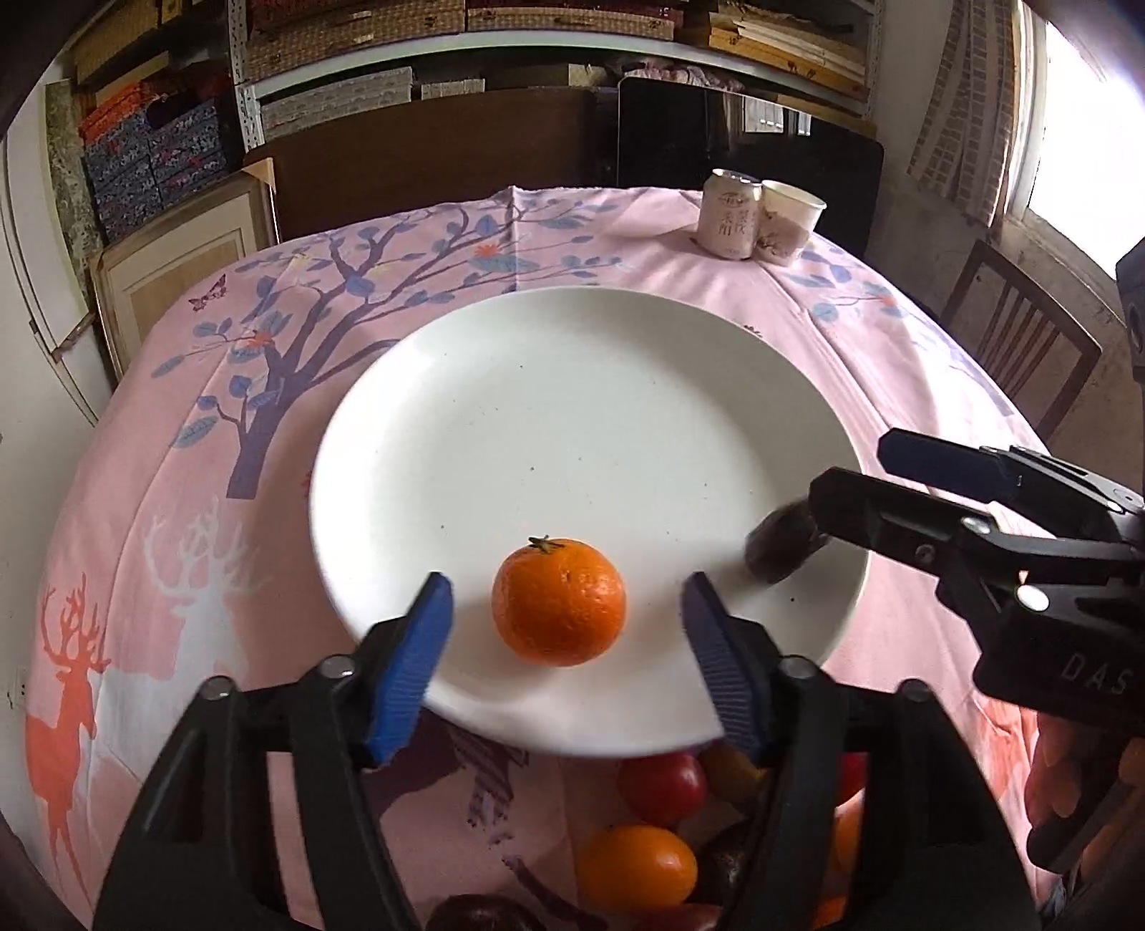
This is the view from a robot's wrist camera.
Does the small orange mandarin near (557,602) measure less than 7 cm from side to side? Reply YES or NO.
YES
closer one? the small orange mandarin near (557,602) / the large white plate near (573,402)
small orange mandarin
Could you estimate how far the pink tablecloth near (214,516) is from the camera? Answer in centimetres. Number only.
19.1
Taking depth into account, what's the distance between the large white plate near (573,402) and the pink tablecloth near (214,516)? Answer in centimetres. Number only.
22.0
